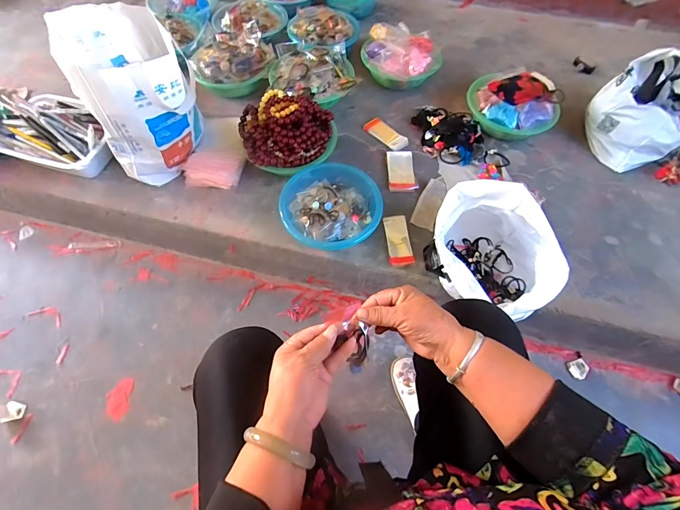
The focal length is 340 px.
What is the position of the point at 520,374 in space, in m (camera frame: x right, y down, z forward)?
(0.181, 0.120, 0.343)

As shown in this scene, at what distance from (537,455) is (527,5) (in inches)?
64.59

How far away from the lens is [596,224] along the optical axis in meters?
0.842

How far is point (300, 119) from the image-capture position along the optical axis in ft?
2.617

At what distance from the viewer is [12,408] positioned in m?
0.793

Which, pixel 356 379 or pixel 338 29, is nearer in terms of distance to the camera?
pixel 356 379

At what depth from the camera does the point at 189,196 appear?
86.1cm

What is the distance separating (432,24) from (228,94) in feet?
2.734

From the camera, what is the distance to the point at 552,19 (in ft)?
4.465

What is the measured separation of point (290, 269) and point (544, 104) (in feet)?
2.572

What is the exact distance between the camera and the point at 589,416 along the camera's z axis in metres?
0.322

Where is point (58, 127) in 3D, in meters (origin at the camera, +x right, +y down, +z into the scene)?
(-0.684, -0.309, 0.830)

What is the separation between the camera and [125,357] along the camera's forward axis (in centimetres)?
84.8

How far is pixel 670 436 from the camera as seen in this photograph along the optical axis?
0.806m

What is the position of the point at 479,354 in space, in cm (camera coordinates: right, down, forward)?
(14.7, 10.5, 35.9)

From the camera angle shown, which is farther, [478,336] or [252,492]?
[478,336]

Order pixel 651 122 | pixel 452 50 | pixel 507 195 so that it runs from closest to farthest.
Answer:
pixel 507 195 < pixel 651 122 < pixel 452 50

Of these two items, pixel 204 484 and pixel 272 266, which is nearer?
pixel 204 484

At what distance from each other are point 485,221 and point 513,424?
0.551 metres

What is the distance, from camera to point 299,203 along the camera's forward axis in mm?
781

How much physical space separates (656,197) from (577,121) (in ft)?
1.137

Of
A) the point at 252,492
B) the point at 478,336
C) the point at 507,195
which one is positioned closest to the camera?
the point at 252,492

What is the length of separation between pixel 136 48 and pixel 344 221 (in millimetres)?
631
